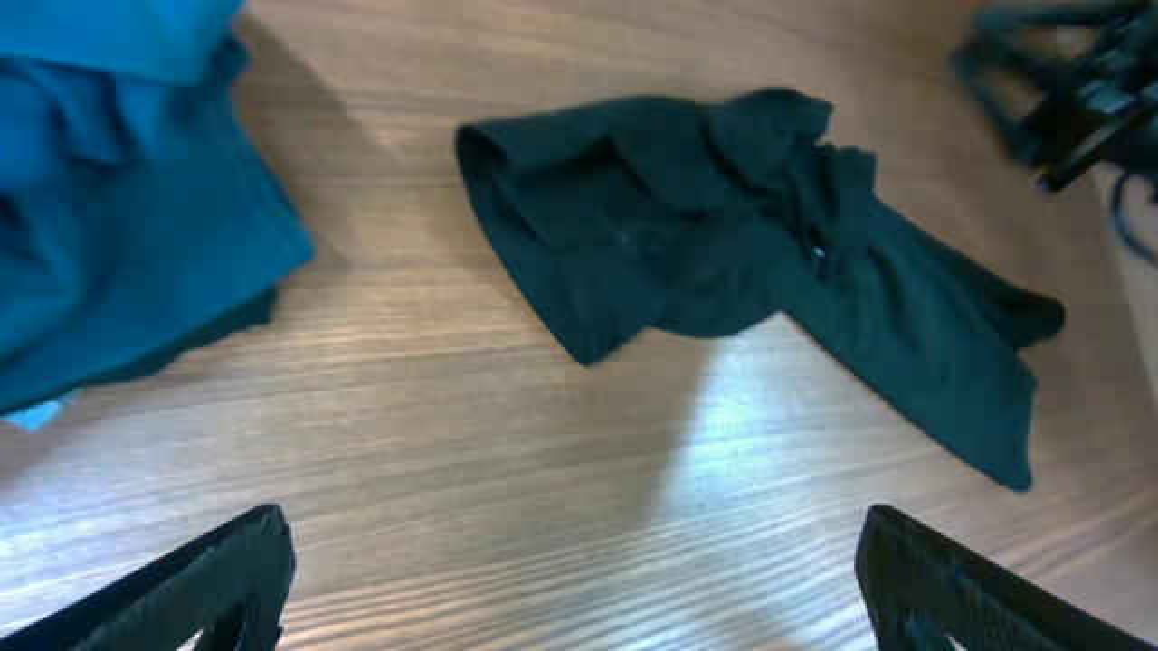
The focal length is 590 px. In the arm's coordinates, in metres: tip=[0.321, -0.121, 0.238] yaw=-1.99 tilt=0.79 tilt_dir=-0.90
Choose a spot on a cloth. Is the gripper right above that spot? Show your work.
Cloth: at (677, 219)
Spot straight below the gripper: (381, 482)
Gap right in the picture: about 0.193 m
Gap up in the picture: about 0.186 m
Picture right, in the arm's axes = (cos(yaw), sin(yaw)) = (cos(-1.99), sin(-1.99)) = (-0.407, -0.913)
Picture up, in the arm's axes = (-sin(yaw), cos(yaw)) = (0.913, -0.407)
Move = gap right * picture right + gap up * picture up = 0.193 * (-0.407, -0.913) + 0.186 * (0.913, -0.407) = (0.091, -0.252) m
Target = tip + move = (0.321, -0.121) + (0.091, -0.252) = (0.412, -0.373) m
Distance to move = sqrt(0.091^2 + (-0.252)^2) = 0.268 m
Lined up (within 0.02 m)? 0.268 >= 0.02, so no
